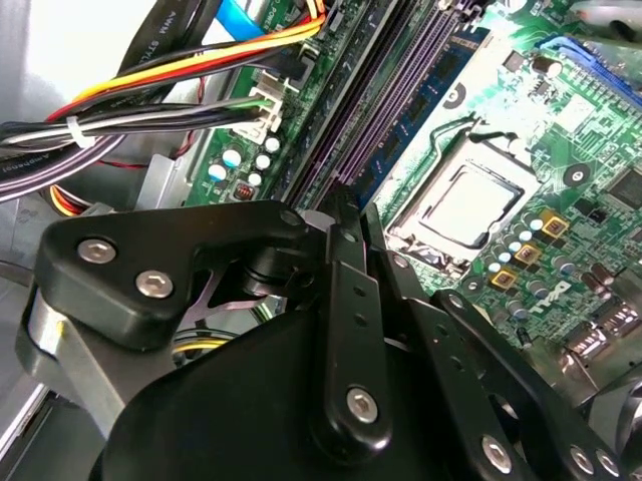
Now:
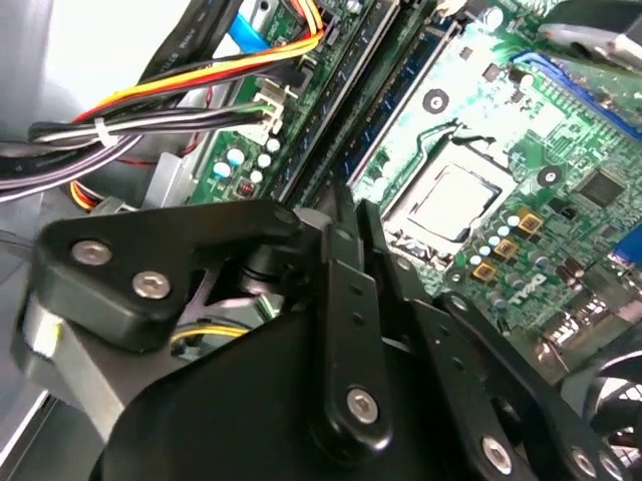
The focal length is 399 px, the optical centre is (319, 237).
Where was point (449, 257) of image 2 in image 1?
[466, 263]
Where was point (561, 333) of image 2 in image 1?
[587, 344]
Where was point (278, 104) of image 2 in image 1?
[276, 99]
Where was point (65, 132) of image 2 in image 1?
[36, 133]
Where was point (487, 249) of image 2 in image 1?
[507, 255]
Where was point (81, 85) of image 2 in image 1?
[66, 83]
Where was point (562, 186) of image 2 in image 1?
[590, 186]
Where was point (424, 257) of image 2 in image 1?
[438, 263]
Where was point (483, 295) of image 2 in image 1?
[501, 304]
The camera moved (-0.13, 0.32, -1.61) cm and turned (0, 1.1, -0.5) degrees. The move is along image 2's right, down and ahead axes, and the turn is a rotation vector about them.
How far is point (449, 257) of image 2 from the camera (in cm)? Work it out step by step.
In image 1: (466, 263)
Lens distortion: small
Without the rotation = (466, 263) rotated by (0, -1.1, 0.5) degrees = (457, 264)
Disparity in x = 457 - 449 = 8 px, too small to triangulate
Depth by eye ~ 22.2 cm
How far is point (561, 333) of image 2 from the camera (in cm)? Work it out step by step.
In image 1: (587, 344)
Lens distortion: small
Without the rotation = (587, 344) rotated by (0, -1.1, 0.5) degrees = (575, 345)
Disparity in x = 575 - 561 = 14 px
Pixels from centre = 575 - 319 = 256 px
Depth = (focal length * move right - pixels from centre * move ahead) / disparity = (399 * (-0.13) - 256 * (-1.61)) / 14 = (-51.87 - (-412.16)) / 14 = 360.29 / 14 = 25.7 cm
